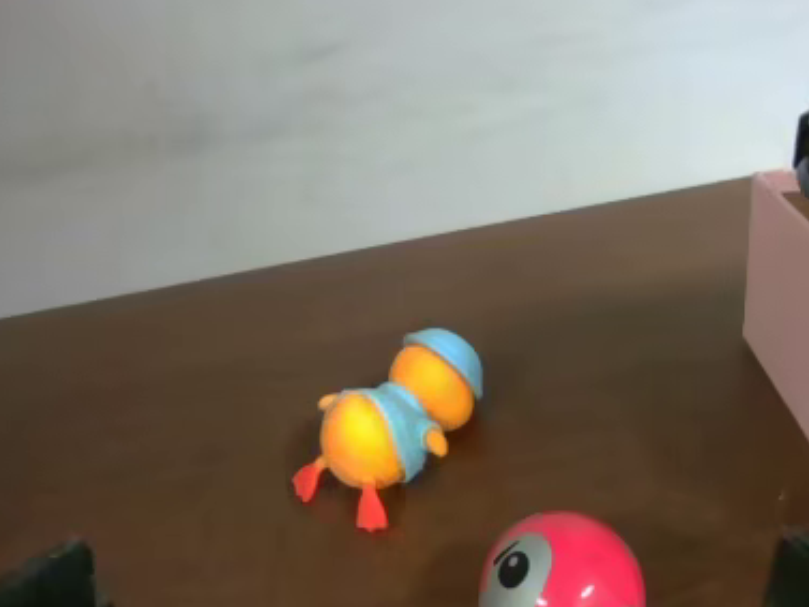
To place the ball at (561,590) at the orange-and-blue duck toy at (385,423), which direction across the image would it travel, left or right?
left
Would carrying the ball at (561,590) to the orange-and-blue duck toy at (385,423) move it farther from the camera or closer to the camera?
farther
In this photo, which way must the orange-and-blue duck toy at (385,423) travel vertically to reach the ball at (561,590): up or down?
down
